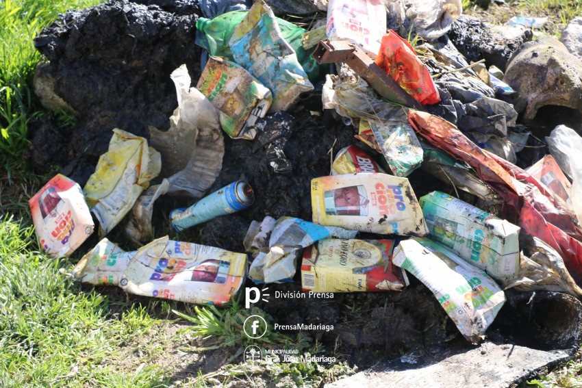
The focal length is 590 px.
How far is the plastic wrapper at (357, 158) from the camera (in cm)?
286.5
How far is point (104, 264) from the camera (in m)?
2.98
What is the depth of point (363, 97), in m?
2.91
